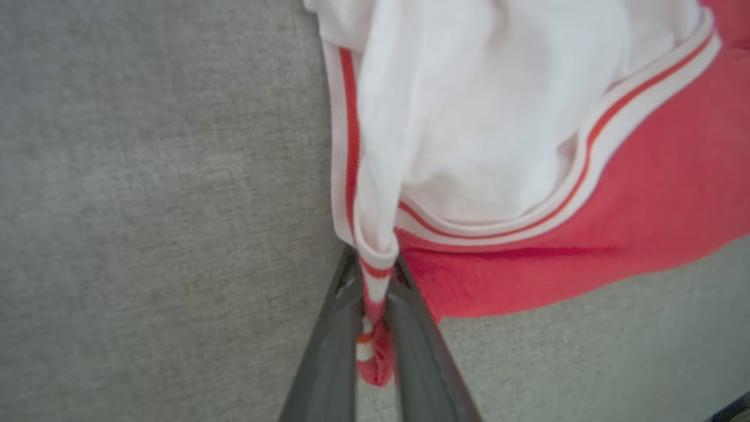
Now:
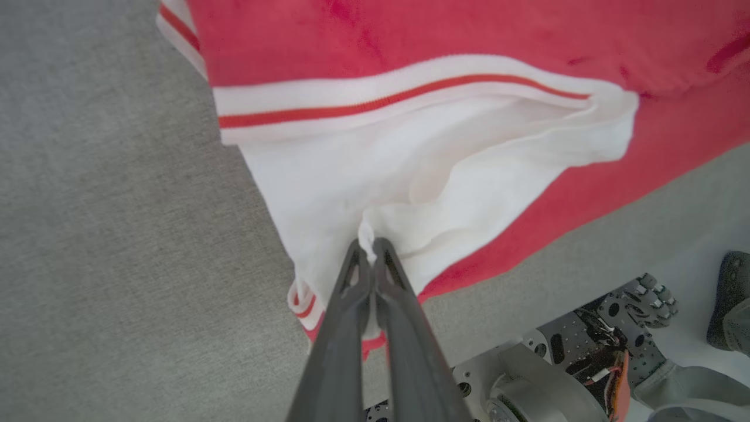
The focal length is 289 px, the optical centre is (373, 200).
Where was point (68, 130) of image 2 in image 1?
[145, 220]
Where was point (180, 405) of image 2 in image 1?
out of view
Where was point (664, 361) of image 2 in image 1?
out of view
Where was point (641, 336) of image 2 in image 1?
out of view
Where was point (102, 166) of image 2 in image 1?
[180, 272]
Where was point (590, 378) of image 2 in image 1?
out of view
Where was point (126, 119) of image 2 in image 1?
[231, 215]
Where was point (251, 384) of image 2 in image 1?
out of view
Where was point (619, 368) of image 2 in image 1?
out of view
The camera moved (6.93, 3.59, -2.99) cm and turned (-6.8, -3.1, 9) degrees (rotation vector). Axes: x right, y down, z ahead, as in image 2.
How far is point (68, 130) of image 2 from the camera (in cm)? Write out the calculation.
Same point in image 1: (145, 220)
Lens distortion: too large to triangulate
Depth by eye ≈ 11.7 cm
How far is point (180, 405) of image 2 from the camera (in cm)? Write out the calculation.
Same point in image 1: out of view, so can't triangulate
Depth by eye ≈ 16.0 cm
